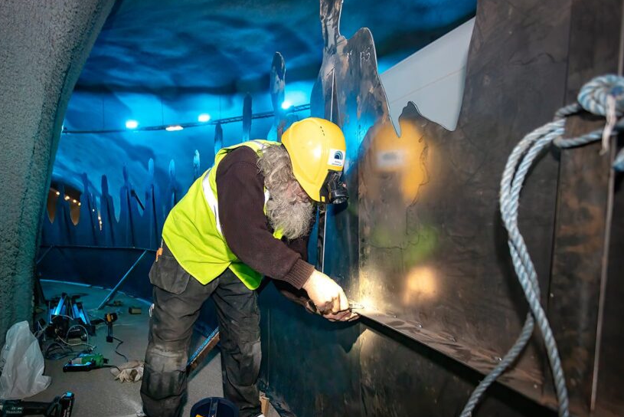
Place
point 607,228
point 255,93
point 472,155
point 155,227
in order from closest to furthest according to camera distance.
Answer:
1. point 607,228
2. point 472,155
3. point 255,93
4. point 155,227

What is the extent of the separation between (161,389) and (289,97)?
166 inches

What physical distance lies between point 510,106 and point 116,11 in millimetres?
4582

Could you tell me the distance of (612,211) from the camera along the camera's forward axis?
2.55 ft

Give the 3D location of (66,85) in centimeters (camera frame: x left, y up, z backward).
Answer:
(213, 106, -312)

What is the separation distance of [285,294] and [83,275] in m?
7.82

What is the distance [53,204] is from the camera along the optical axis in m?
10.1

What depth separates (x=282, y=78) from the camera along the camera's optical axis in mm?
2922

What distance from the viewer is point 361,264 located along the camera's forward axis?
176cm

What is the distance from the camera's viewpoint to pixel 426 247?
134 centimetres

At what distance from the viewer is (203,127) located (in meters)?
5.48

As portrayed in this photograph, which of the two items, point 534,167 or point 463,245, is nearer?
point 534,167

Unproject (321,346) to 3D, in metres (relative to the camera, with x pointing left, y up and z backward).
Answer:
(-0.05, -0.79, -2.08)

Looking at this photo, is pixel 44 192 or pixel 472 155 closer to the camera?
pixel 472 155

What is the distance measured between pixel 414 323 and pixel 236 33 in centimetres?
420

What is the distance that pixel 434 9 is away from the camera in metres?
4.35

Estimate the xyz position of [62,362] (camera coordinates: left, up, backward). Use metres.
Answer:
(2.41, -1.49, -3.34)

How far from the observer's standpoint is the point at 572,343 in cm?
81

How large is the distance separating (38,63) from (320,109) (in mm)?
1877

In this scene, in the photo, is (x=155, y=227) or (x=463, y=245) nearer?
(x=463, y=245)

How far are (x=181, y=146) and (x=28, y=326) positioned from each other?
3775 mm

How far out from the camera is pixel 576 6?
85 centimetres

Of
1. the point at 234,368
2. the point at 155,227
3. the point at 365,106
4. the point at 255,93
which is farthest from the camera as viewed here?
the point at 155,227
